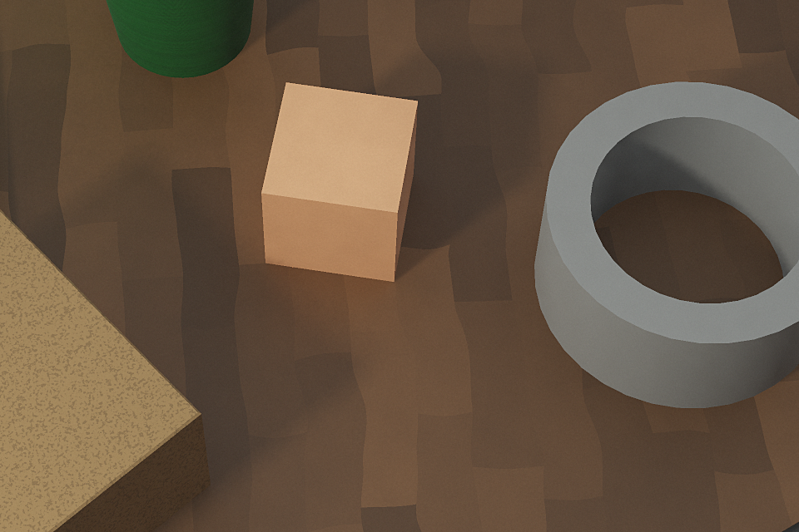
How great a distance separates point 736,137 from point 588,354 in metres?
0.095

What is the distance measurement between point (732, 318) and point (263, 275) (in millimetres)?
171

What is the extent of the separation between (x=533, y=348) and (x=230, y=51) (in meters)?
0.167

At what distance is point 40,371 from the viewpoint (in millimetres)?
647

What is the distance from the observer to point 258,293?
0.728 m

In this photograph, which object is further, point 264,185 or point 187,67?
point 187,67

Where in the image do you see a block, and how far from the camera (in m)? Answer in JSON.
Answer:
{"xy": [339, 181], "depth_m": 0.697}

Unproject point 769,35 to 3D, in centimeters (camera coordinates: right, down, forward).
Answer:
(14.5, -9.1, 79.4)

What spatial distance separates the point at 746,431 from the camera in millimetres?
705

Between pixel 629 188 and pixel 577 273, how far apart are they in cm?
7.8

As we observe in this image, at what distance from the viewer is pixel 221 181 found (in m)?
0.752

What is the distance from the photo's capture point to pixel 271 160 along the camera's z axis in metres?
0.701

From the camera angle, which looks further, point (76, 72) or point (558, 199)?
point (76, 72)

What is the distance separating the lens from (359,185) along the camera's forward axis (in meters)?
0.696

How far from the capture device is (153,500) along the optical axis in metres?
0.661

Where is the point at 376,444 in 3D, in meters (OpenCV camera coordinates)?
(-0.008, 0.062, 0.699)

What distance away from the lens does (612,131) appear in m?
0.710
